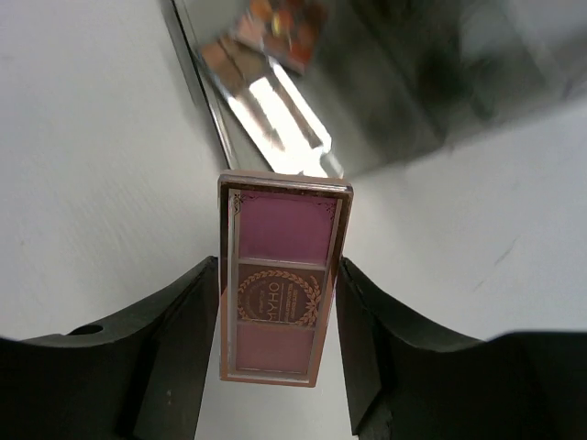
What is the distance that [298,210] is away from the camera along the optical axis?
0.13 meters

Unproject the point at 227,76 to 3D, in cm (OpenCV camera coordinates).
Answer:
(-5.4, -12.3, 29.6)

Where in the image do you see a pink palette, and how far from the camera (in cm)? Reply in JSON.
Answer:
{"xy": [280, 293], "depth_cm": 15.1}

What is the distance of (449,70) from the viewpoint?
0.22m

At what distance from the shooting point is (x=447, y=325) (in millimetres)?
325

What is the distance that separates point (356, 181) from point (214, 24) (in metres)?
0.18

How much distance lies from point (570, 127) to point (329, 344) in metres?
0.31

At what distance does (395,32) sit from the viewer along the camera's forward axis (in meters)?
0.24

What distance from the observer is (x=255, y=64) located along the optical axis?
0.975ft

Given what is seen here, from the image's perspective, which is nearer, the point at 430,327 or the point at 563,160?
the point at 430,327

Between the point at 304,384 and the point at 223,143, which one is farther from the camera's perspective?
the point at 223,143

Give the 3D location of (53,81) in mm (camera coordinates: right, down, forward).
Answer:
(-189, -114, 280)

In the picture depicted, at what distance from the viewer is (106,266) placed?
0.931ft

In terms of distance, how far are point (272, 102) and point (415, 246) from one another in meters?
0.18

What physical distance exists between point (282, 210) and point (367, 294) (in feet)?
0.15

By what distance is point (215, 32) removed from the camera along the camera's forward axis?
298 millimetres

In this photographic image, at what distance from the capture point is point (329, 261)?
5.64 inches

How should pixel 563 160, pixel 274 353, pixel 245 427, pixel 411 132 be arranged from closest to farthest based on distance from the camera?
pixel 274 353, pixel 245 427, pixel 411 132, pixel 563 160
